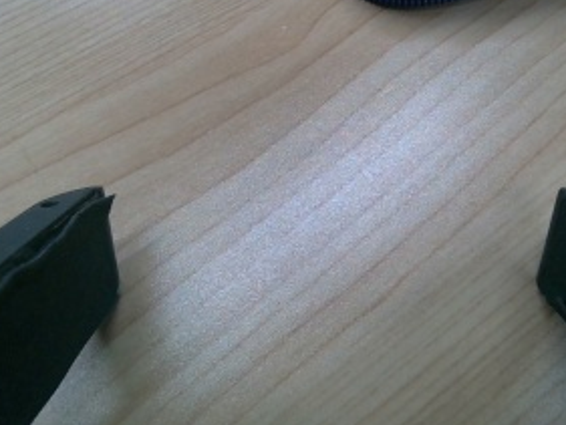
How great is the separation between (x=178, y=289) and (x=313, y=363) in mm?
34

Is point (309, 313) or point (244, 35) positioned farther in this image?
point (244, 35)

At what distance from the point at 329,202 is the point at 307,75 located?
1.50 inches

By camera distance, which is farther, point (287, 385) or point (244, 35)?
point (244, 35)

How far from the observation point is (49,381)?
0.068m

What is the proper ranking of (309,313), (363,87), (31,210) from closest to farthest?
1. (31,210)
2. (309,313)
3. (363,87)

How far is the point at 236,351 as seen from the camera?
9.3 cm

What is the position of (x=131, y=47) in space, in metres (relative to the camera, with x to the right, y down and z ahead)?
(-0.042, -0.047, 0.124)

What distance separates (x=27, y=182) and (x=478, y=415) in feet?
0.379

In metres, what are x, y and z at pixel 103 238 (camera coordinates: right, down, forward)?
(-0.033, 0.005, 0.082)

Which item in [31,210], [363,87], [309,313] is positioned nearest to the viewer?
[31,210]

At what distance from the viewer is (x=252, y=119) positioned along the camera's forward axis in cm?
11.4

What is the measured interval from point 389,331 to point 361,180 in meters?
0.036

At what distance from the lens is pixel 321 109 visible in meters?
0.115

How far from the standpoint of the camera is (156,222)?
0.105 meters

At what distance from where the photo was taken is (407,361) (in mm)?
91

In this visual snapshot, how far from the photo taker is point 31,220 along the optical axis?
0.072 metres

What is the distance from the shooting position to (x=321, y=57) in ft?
0.398

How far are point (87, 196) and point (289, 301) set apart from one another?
46 millimetres

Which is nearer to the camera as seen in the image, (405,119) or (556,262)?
(556,262)

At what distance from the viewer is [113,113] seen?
0.116 m

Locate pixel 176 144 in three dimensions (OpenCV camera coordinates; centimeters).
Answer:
(-2.7, -1.7, 11.2)

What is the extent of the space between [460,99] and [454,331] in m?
0.061
